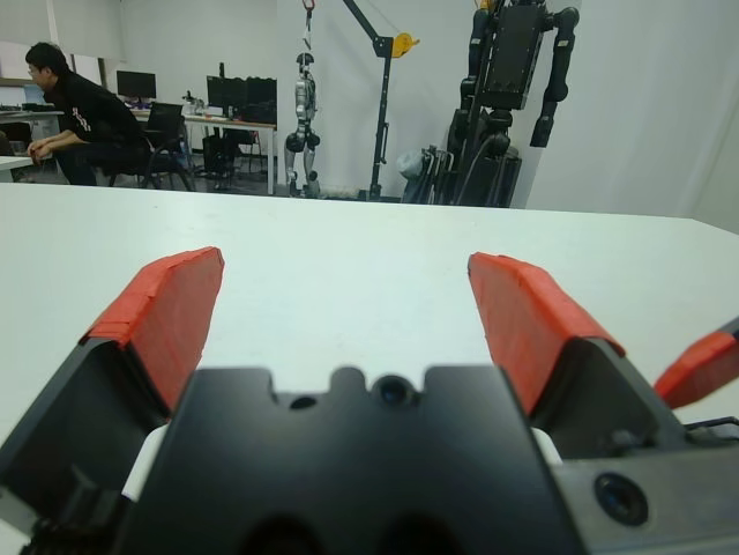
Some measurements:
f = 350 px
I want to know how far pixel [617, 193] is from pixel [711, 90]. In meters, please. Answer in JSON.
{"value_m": 1.07}
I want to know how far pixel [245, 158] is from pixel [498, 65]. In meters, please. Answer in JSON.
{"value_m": 3.08}
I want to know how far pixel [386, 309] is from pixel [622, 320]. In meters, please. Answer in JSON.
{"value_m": 0.25}
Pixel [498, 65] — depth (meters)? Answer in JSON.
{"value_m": 2.44}
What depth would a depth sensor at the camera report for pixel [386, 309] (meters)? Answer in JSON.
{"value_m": 0.34}
